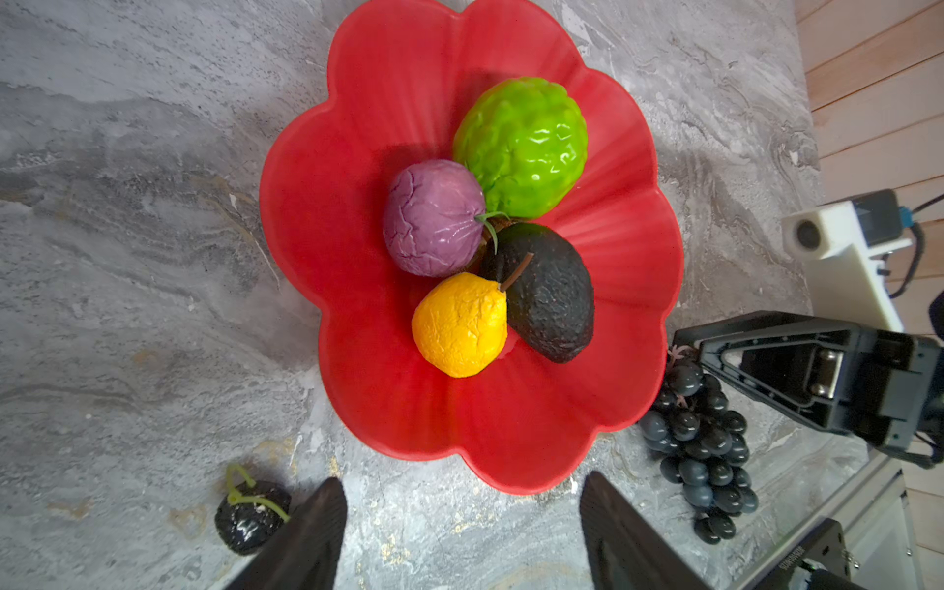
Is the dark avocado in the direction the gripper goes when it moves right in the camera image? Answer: yes
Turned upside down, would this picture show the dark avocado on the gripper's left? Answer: yes
